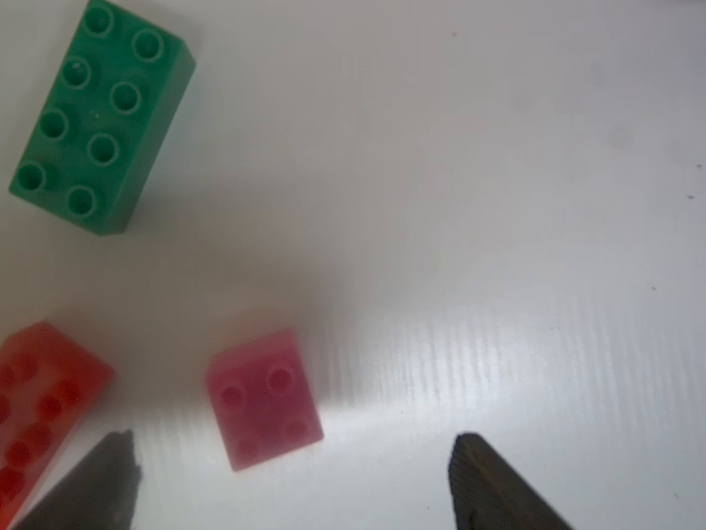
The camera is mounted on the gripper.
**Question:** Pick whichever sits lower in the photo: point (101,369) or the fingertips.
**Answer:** The fingertips

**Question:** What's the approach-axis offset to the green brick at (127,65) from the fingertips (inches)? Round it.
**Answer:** 3 in

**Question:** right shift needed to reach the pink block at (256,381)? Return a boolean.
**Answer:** False

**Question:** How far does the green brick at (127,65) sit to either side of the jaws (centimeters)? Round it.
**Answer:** 5 cm to the left

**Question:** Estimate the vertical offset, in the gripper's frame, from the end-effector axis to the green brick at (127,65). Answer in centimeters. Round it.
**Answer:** 7 cm up

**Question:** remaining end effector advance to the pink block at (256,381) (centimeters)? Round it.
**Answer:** 3 cm

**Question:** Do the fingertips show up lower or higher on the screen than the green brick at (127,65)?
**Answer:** Lower

